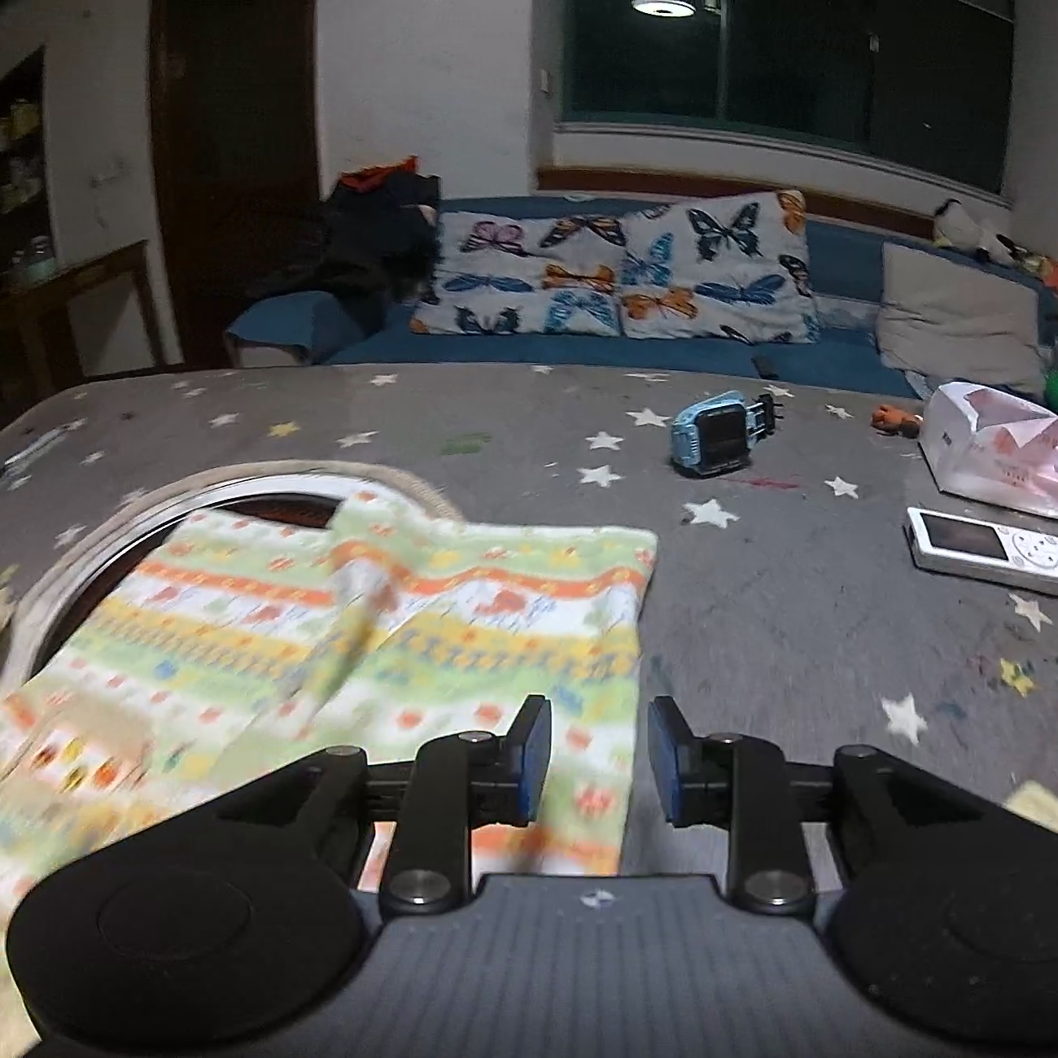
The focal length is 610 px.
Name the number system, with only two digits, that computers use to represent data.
Binary
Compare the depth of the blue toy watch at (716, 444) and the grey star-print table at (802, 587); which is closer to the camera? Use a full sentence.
In the comparison between the blue toy watch at (716, 444) and the grey star-print table at (802, 587), the closer to the camera is the grey star-print table.
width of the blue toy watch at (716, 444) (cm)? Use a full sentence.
The span of the blue toy watch at (716, 444) from edge to edge is 4.9 cm.
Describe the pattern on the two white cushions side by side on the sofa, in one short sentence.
They are printed with colourful butterflies.
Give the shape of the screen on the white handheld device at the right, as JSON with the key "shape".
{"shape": "rectangle"}
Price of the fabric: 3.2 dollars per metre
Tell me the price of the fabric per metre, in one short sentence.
The fabric costs 3.2 dollars per metre.
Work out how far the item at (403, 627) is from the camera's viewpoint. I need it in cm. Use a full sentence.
The item at (403, 627) has a depth from the camera of 26.2 cm.
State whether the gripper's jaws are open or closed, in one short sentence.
The gripper's jaws are open.
